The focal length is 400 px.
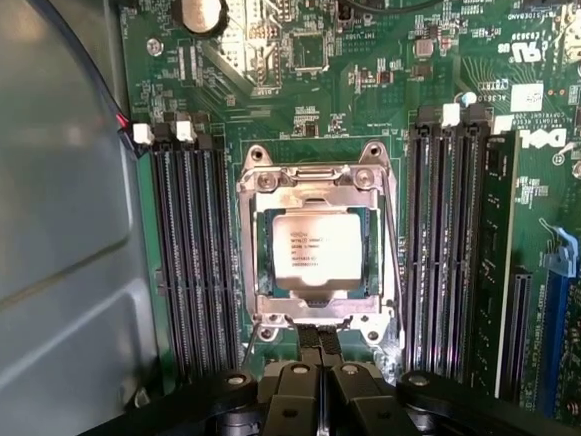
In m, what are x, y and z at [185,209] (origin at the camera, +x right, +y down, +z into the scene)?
(-0.052, -0.004, 0.195)

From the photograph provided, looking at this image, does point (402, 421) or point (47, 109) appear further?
point (47, 109)

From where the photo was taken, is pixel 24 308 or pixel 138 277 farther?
pixel 138 277

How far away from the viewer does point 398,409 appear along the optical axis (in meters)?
0.084

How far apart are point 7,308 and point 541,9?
0.232 meters

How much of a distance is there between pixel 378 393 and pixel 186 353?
147mm

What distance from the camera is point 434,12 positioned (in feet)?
0.563

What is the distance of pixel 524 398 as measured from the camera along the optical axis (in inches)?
7.95

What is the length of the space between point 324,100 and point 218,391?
0.445 feet

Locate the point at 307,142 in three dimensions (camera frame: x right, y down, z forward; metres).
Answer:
(0.008, -0.036, 0.188)

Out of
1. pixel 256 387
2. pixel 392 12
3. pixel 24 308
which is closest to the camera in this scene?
pixel 256 387

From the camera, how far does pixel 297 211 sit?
188 millimetres

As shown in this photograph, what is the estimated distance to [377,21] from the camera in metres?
0.175

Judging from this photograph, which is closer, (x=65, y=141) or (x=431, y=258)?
(x=65, y=141)

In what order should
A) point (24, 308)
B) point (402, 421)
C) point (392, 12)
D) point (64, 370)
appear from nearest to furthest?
point (402, 421)
point (24, 308)
point (64, 370)
point (392, 12)

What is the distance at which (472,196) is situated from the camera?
0.181 m

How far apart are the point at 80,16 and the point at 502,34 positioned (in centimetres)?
17.8

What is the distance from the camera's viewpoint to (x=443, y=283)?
193mm

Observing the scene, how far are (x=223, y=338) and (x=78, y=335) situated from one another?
0.075m

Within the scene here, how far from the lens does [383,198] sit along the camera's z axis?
0.187m

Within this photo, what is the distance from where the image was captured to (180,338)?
21.1 cm

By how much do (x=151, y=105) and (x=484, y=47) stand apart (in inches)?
6.11

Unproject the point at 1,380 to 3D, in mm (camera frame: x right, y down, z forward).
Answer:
(-89, 50, 118)
